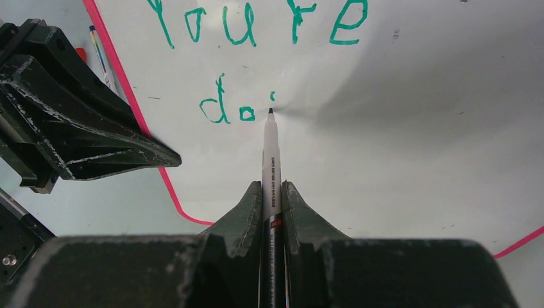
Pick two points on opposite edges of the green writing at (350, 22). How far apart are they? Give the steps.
Actual size ≈ 1.2 cm
Edge pixels: (337, 18), (360, 25)
Apparent size = √((360 − 337)² + (25 − 18)²) = 24 px
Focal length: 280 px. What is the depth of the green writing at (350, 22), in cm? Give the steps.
Distance = focal length × actual size ÷ apparent size = 280 × 1.2 ÷ 24 = 14.0 cm
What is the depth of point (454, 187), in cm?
21.8
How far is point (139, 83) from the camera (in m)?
0.185
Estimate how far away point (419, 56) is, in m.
0.145
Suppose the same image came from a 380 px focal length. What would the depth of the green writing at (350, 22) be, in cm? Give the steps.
Distance = focal length × actual size ÷ apparent size = 380 × 1.2 ÷ 24 = 19.0 cm
